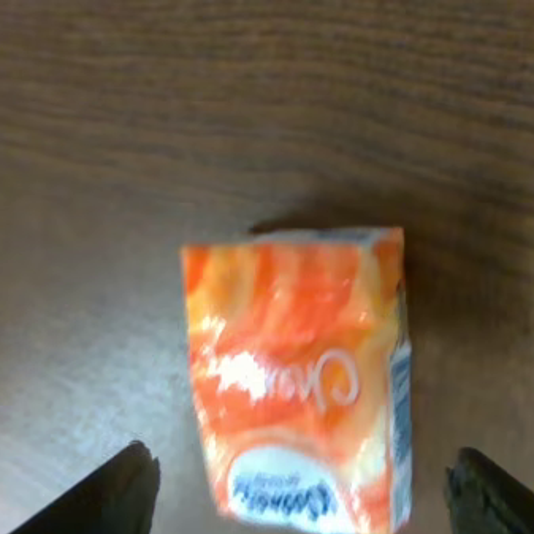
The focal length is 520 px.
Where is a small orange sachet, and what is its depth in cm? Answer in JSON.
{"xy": [298, 343], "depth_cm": 11.6}
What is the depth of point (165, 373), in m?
0.182
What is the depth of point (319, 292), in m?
0.112
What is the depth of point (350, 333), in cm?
11.1
